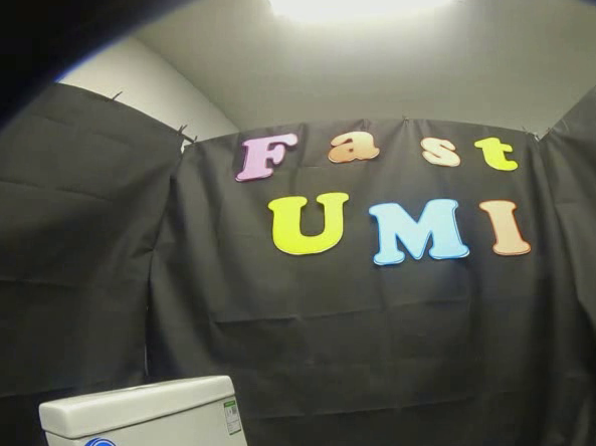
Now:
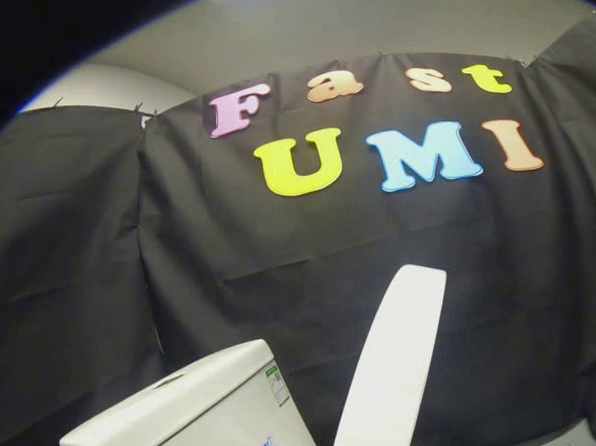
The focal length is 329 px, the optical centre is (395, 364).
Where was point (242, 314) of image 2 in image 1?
[225, 356]
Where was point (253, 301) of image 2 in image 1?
[238, 346]
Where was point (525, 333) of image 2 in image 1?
[485, 413]
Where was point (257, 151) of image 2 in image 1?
[272, 203]
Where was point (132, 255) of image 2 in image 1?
[141, 276]
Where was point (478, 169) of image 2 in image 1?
[466, 251]
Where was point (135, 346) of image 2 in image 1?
[124, 358]
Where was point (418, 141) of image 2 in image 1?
[415, 216]
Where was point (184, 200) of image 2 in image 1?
[200, 238]
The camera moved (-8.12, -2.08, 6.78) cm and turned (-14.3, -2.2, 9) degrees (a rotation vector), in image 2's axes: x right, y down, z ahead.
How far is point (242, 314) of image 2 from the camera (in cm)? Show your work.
Same point in image 1: (225, 356)
Lens distortion: too large to triangulate
Estimated depth ≈ 103.2 cm
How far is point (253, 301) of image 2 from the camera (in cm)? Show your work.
Same point in image 1: (238, 346)
Lens distortion: too large to triangulate
Estimated depth ≈ 103.1 cm
